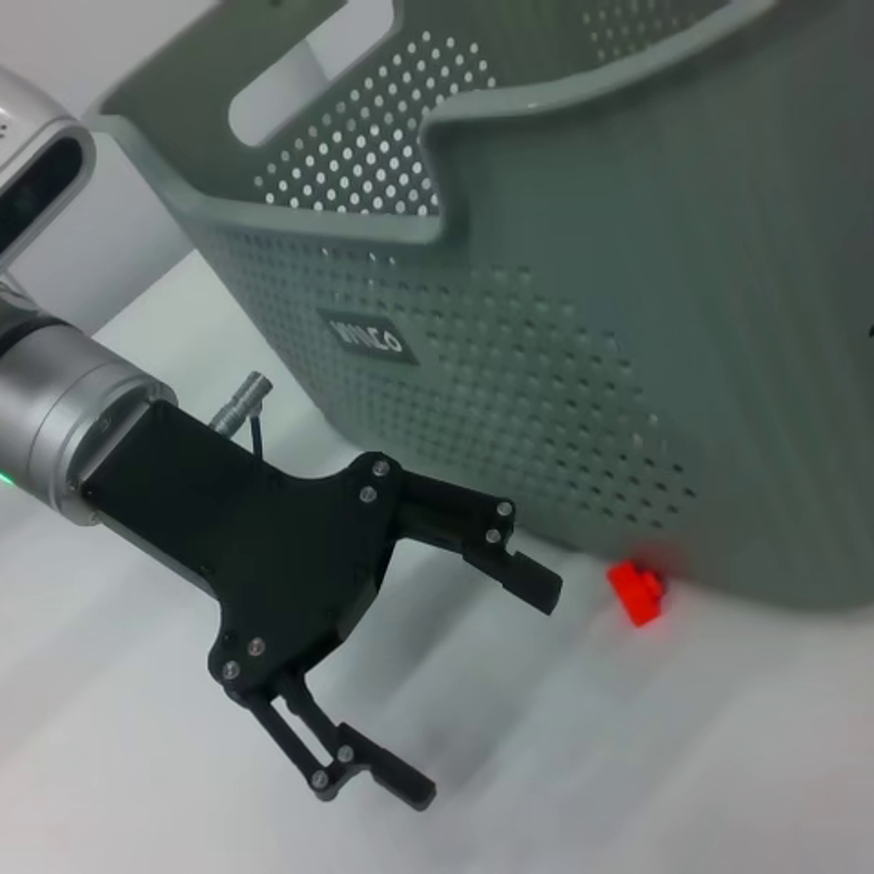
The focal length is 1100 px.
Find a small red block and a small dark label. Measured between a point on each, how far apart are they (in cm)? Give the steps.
Small red block: at (638, 590), depth ≈ 37.5 cm
Small dark label: at (365, 341), depth ≈ 40.7 cm
Difference in the image plane ≈ 12.8 cm
Depth difference = 40.7 - 37.5 = 3.2 cm
Total distance = sqrt(difference in the image plane^2 + depth difference^2) = sqrt(12.8^2 + 3.2^2) = 13.2 cm
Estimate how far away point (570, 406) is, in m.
0.332
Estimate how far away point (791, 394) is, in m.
0.277
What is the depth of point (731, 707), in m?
0.340
